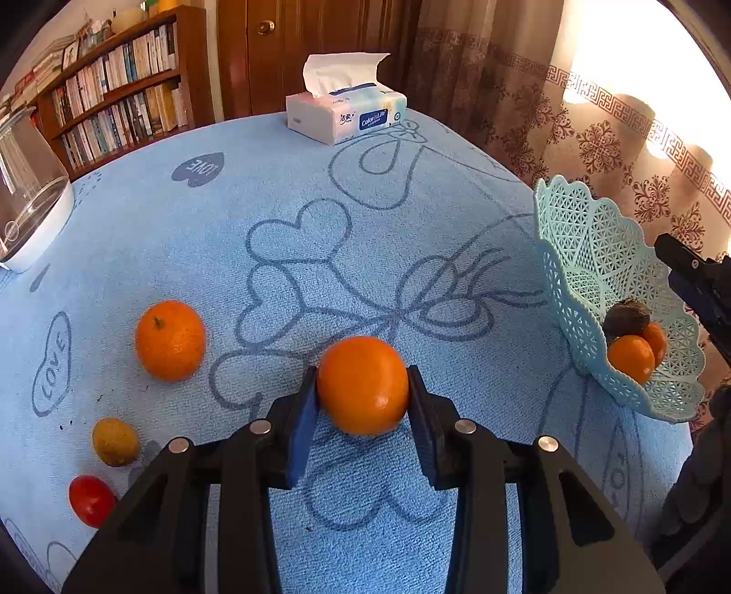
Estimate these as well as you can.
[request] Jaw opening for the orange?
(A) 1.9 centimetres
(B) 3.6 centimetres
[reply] (B) 3.6 centimetres
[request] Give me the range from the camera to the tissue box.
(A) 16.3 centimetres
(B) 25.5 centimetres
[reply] (B) 25.5 centimetres
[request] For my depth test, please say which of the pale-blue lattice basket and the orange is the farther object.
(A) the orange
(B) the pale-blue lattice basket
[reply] (B) the pale-blue lattice basket
